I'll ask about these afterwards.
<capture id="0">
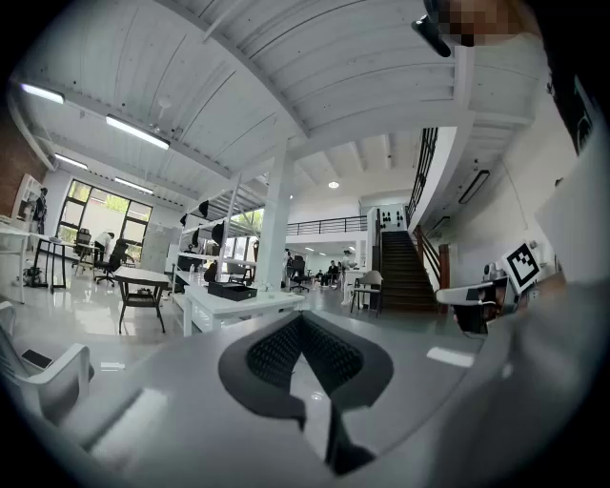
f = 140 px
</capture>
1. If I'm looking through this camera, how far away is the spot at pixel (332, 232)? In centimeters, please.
about 758 centimeters
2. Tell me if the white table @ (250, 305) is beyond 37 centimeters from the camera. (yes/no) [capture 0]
yes
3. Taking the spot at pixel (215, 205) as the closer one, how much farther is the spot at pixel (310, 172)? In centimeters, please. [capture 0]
about 514 centimeters
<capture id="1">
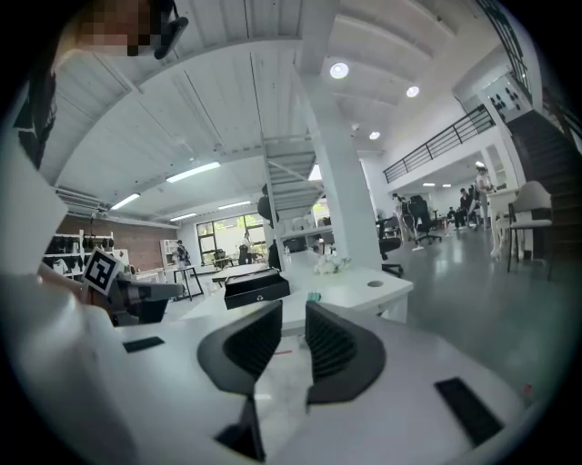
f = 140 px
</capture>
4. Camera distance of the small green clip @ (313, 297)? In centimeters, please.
about 42 centimeters
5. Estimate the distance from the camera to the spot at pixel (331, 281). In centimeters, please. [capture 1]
about 56 centimeters
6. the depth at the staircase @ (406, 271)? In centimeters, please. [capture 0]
about 348 centimeters
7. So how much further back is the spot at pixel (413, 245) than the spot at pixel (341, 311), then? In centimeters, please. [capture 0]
about 202 centimeters
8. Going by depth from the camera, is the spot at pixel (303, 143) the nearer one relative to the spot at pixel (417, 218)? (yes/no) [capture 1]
yes
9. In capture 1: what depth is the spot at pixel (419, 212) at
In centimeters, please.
about 246 centimeters
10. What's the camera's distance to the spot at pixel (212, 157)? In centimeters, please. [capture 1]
about 236 centimeters
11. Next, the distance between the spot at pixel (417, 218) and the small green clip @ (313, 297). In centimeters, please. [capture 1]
about 360 centimeters
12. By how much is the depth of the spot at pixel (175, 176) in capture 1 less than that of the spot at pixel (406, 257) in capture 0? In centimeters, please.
204 centimeters
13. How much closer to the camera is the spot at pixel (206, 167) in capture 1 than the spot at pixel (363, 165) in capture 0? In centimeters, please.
454 centimeters
